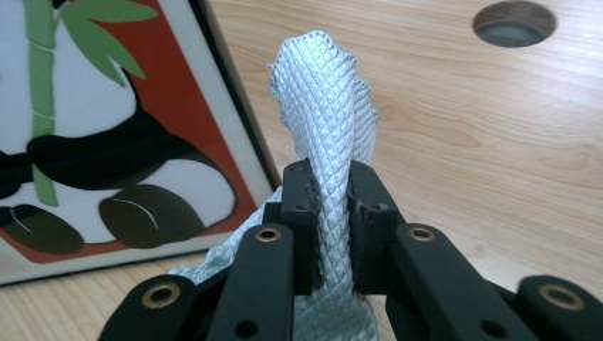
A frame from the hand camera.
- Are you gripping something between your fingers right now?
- Yes, you are.
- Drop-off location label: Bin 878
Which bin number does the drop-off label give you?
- Bin 878
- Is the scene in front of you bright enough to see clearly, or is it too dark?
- Bright enough to see clearly
- So how far away from us is the surface at (77,193) in this picture? No need to be exact. Write numbers in words.
- Fifteen centimetres
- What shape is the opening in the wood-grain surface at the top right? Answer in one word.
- Round
